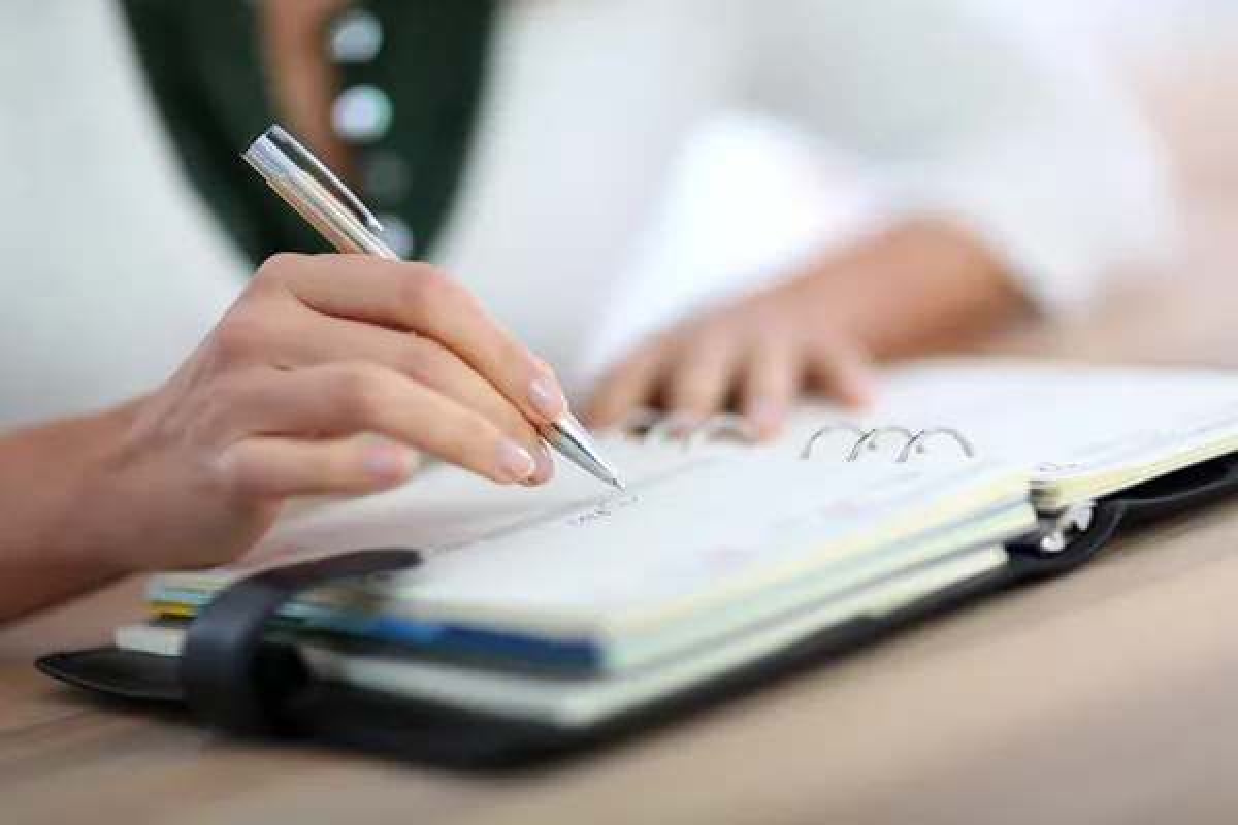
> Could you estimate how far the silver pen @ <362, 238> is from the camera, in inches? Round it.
26in.
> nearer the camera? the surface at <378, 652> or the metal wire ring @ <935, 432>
The surface at <378, 652>.
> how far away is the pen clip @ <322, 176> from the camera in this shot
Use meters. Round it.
0.65m.
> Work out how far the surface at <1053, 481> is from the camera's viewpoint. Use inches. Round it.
25in.
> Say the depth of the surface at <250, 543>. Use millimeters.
645mm.
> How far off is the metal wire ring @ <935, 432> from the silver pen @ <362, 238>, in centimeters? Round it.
16cm.
